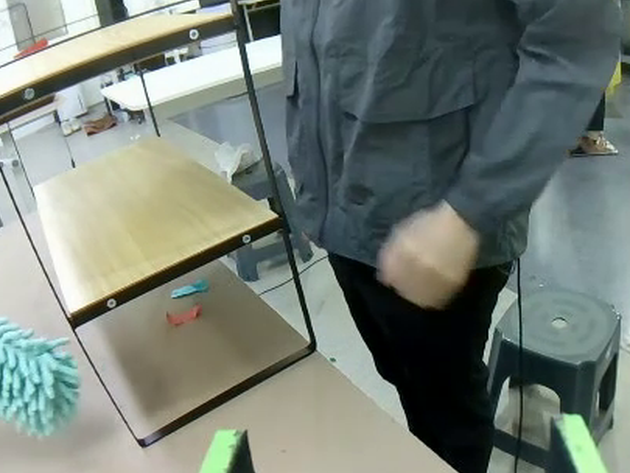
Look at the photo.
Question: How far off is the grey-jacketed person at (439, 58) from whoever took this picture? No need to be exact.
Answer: 23 inches

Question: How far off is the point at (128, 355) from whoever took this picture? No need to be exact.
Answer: 25 inches

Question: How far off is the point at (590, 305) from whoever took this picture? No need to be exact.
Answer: 49 inches

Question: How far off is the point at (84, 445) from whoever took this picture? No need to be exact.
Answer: 20 inches

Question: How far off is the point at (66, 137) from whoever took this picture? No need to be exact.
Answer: 189 inches

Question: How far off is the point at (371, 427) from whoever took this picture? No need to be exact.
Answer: 19 inches

